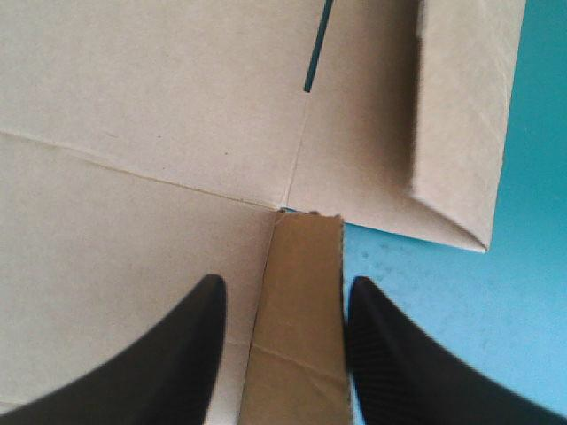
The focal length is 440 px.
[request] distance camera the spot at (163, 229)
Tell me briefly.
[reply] 197 millimetres or so.
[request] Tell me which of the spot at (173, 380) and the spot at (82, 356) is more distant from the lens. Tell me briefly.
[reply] the spot at (82, 356)
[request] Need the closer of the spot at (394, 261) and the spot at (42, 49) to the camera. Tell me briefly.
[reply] Going with the spot at (42, 49).
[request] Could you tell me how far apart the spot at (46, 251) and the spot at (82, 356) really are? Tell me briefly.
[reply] Just about 46 millimetres.
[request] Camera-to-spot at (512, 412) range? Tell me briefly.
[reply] It's roughly 63 millimetres from the lens.
